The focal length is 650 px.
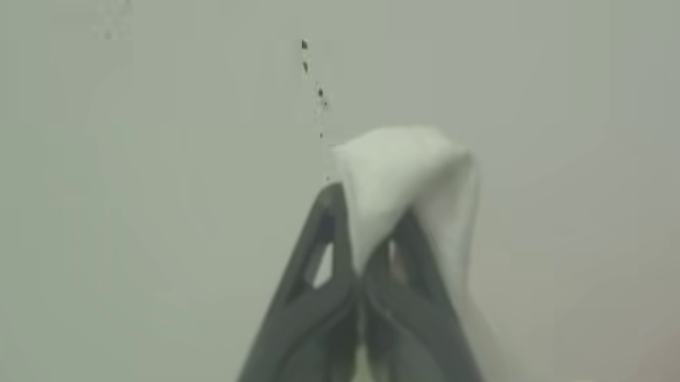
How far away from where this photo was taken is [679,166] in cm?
42.3

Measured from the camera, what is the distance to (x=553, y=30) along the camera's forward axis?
1.365 ft

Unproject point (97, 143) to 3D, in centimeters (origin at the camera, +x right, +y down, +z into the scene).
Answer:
(-14.1, -2.8, 38.6)

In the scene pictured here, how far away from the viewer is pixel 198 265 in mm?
398

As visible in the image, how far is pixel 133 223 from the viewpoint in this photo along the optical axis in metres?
0.389

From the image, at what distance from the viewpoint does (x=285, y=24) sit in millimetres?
398

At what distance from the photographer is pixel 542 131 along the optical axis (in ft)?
1.393

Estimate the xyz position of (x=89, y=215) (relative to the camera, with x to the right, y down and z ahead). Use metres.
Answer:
(-0.144, 0.014, 0.385)

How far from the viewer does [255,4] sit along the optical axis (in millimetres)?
394

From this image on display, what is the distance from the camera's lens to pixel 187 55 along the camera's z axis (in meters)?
0.391

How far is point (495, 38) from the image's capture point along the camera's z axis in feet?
1.361

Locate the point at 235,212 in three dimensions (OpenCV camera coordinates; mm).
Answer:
(-63, 13, 405)
